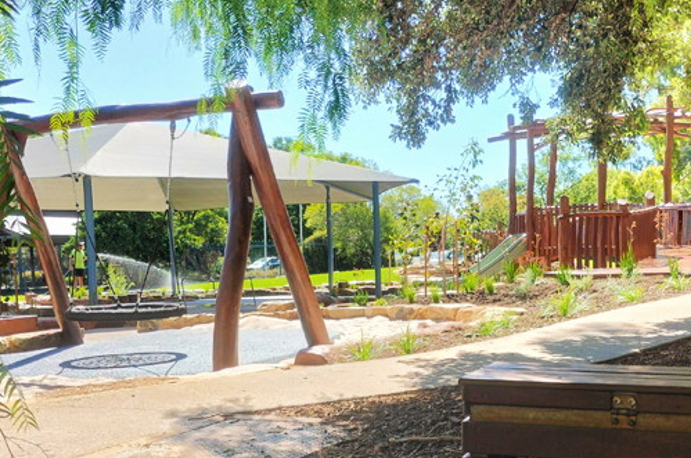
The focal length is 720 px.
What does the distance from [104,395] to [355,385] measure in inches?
69.1

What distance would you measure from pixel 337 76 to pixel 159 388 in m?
3.47

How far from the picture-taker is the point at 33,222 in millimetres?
1442

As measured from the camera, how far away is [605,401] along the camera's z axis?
2.25m

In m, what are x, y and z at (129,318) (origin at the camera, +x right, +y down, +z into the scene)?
(-1.97, 0.83, 6.68)

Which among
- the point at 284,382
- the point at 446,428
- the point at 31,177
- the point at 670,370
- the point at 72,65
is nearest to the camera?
the point at 72,65

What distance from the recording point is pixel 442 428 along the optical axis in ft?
11.5

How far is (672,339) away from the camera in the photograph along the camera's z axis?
5.59m

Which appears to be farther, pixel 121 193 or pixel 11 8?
pixel 121 193

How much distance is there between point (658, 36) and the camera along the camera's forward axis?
10.3 m

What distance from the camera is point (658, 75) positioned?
53.9ft

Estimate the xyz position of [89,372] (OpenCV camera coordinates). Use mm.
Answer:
(-2640, 1494, 7539)

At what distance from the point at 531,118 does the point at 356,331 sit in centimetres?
401

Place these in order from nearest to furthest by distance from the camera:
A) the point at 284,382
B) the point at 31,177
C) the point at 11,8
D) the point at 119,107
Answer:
the point at 11,8
the point at 284,382
the point at 119,107
the point at 31,177

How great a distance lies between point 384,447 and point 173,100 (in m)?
5.39

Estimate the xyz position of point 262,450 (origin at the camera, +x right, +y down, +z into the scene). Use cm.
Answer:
(-39, 104, 336)

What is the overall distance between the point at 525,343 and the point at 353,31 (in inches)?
158

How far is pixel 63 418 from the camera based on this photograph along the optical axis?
168 inches

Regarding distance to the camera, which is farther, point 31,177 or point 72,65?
point 31,177

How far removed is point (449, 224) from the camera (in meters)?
12.8

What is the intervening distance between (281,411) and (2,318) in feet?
24.7

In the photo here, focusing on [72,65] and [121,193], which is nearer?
[72,65]

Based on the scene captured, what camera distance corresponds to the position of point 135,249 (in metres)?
25.9
